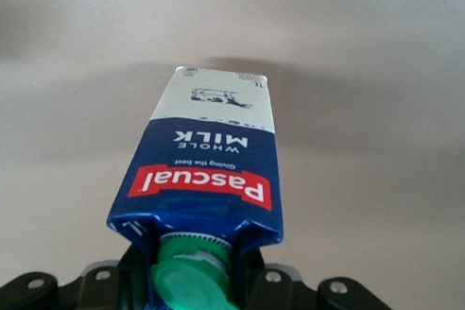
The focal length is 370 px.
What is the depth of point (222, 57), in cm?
37.0
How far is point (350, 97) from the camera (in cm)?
38.0
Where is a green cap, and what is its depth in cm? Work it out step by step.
Location: (189, 273)
Edges: (155, 290), (228, 277)
Apparent size = √((228 - 155)² + (290 - 277)²) = 74 px
Actual size ≈ 2.7 cm
Distance = focal length · actual size / apparent size = 370 · 2.7 / 74 = 13.5 cm
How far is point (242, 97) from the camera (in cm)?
23.3
